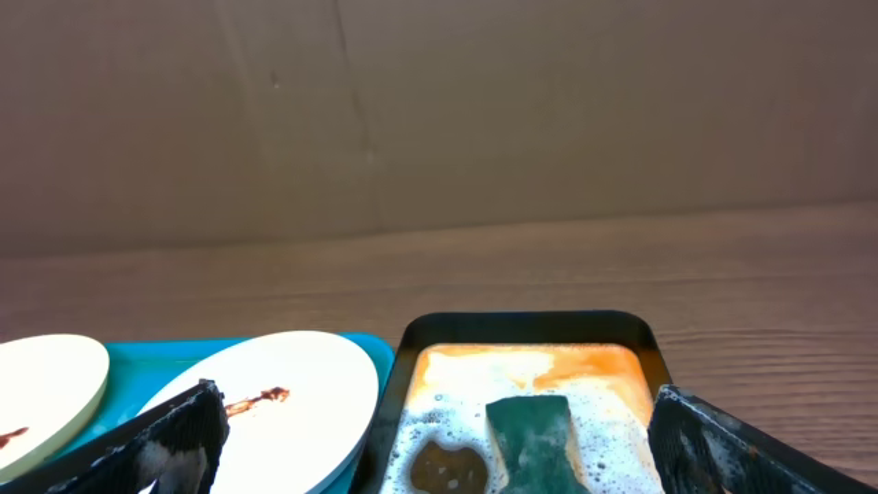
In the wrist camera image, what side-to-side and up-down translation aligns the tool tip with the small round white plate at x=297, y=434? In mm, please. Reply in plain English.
Getting the TCP in line with the small round white plate at x=297, y=434 takes 103 mm left and 191 mm down.
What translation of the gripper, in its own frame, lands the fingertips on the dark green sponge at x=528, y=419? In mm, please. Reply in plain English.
The hand-frame displacement from the fingertips to the dark green sponge at x=528, y=419 is 57 mm right, 142 mm down and 135 mm forward.
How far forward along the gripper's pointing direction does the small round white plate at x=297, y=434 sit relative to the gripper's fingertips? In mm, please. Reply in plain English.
The along-axis distance from the fingertips to the small round white plate at x=297, y=434 works out to 166 mm.
